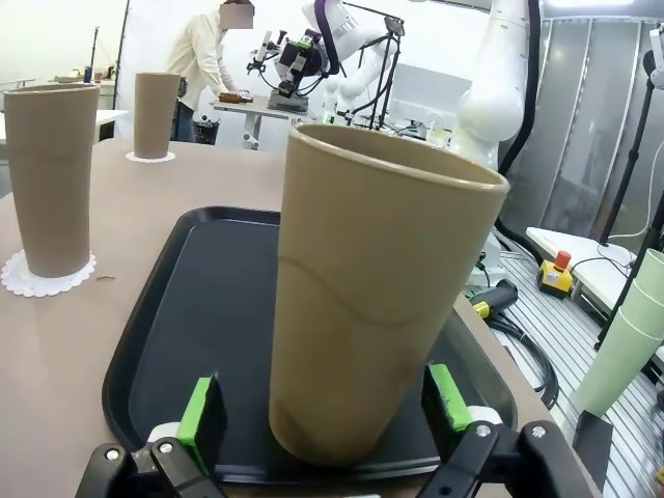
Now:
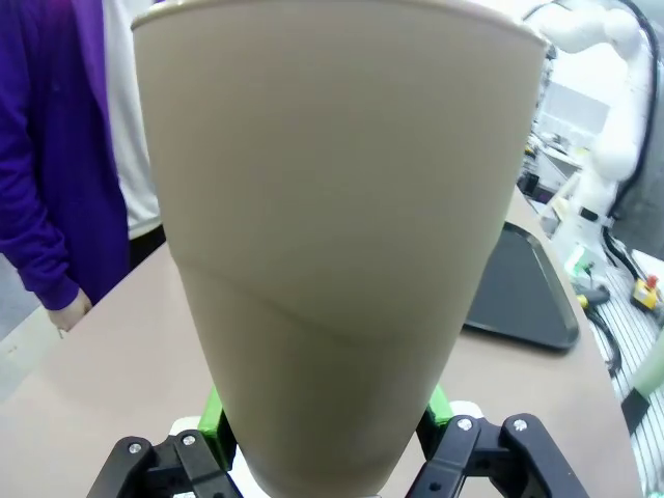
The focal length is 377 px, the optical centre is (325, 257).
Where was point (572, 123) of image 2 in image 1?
[426, 106]
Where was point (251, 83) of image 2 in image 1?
out of view
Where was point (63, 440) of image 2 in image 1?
out of view
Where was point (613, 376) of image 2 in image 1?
[552, 405]
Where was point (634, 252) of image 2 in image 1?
[528, 230]
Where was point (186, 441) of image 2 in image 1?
on the gripper
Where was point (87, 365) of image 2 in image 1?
out of view
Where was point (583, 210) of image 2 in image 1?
hidden
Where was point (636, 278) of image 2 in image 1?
[540, 260]
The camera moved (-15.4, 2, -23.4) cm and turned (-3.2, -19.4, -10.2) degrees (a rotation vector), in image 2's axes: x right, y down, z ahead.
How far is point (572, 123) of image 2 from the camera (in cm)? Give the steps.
Match in image 1: (426, 106)
Lens distortion: too large to triangulate
Estimated depth ~ 187.1 cm
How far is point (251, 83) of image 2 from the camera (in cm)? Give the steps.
Match in image 1: out of view, so can't triangulate
Estimated depth ~ 5.1 cm
